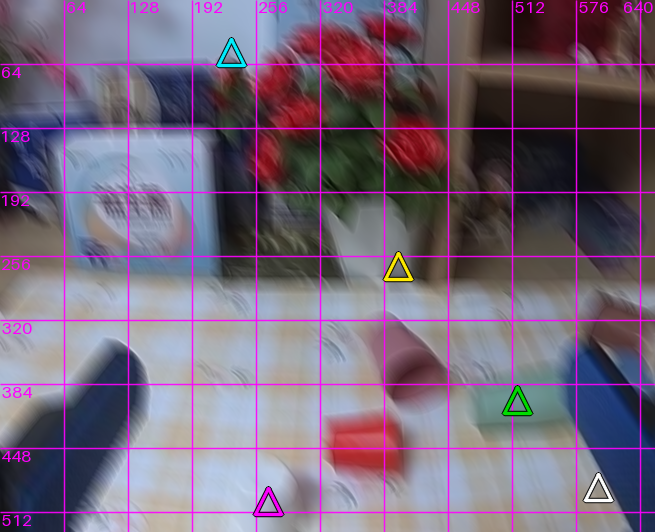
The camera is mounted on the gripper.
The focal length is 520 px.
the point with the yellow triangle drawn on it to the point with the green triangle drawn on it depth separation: 268mm
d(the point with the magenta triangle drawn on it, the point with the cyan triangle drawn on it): 840mm
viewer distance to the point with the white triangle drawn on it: 461mm
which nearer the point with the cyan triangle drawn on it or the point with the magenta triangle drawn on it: the point with the magenta triangle drawn on it
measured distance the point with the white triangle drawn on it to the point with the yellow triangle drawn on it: 441mm
